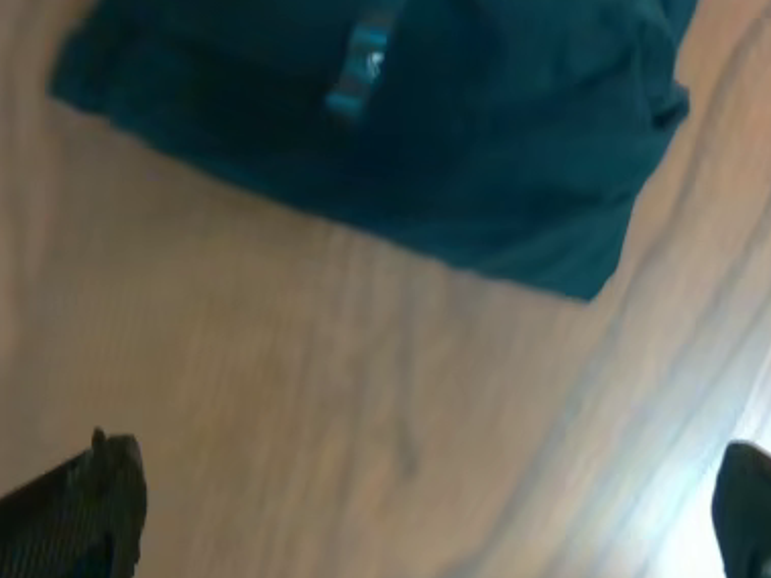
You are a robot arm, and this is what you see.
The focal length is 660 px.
Give the fingertip-relative position of the dark garment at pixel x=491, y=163, gripper frame. right by 0.019 m, up by 0.010 m, forward by 0.128 m
